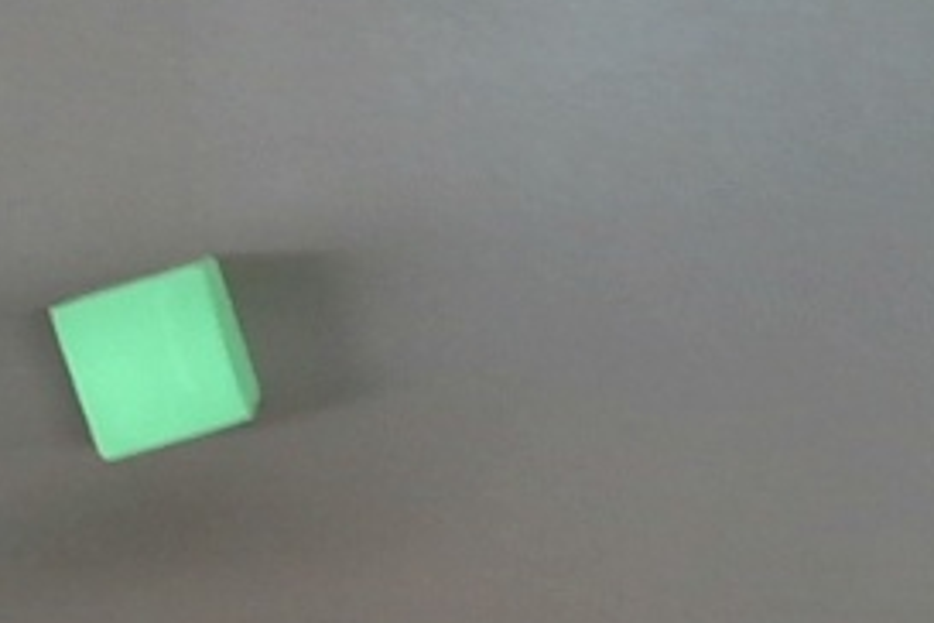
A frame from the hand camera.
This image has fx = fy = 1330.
- Quick check: is the green block near (152,344) less than 120 mm wide? Answer in JSON.
- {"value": true}
- Keeping the camera still, which direction would the green block near (152,344) have to move to be centred left-to-right in the image? Answer left or right. Answer in JSON.
- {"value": "right"}
